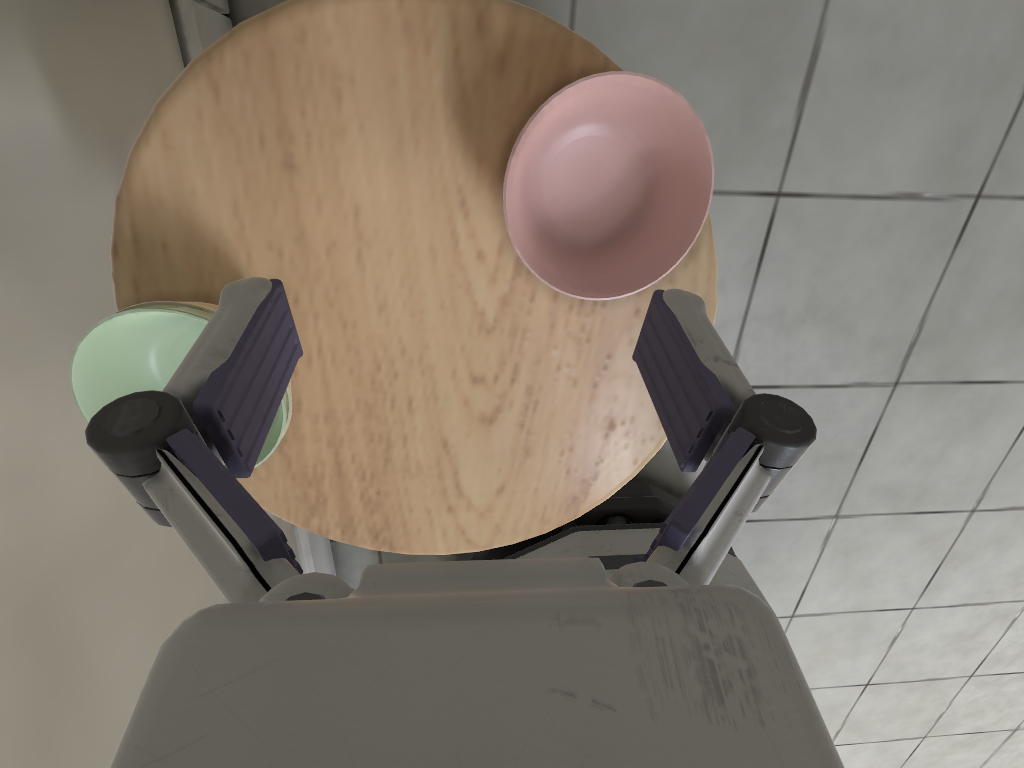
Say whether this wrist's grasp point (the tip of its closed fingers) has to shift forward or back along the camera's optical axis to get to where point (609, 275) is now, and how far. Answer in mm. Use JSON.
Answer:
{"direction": "forward", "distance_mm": 71}

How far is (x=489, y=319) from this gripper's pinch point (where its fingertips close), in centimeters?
10.4

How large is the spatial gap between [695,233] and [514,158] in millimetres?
76

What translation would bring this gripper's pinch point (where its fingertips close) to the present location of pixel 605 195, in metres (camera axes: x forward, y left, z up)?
(0.072, -0.051, 0.063)

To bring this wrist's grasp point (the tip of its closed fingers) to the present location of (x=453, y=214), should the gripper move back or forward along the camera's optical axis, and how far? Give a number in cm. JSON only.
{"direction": "forward", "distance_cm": 7.8}

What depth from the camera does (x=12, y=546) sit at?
28.2cm

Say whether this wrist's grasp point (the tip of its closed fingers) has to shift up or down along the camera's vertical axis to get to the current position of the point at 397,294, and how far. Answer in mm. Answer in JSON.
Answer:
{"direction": "up", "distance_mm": 24}

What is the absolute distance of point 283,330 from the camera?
0.121 m

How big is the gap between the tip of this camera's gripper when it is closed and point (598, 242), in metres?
0.104

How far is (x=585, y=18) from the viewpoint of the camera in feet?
1.804

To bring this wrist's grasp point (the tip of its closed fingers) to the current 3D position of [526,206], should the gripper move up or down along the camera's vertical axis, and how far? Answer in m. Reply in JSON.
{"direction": "up", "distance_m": 0.056}

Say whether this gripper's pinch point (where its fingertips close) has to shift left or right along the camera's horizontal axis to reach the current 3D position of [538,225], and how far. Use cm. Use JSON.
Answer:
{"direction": "right", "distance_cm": 2.2}

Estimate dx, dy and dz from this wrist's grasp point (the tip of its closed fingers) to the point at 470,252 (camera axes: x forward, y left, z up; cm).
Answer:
(8.7, 0.9, 4.2)

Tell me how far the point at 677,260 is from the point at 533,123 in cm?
7.6

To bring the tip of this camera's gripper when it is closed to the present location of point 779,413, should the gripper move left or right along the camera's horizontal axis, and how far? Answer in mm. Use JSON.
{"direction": "right", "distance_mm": 65}

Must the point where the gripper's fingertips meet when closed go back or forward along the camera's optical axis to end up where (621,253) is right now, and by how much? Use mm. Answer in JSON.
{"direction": "forward", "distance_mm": 77}

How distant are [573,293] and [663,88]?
0.249 ft

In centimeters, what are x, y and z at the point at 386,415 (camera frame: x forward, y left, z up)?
(25.8, 6.7, -1.7)

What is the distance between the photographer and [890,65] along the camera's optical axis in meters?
0.599

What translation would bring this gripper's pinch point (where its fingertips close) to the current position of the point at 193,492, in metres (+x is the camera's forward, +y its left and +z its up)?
(-0.058, 0.040, -0.035)
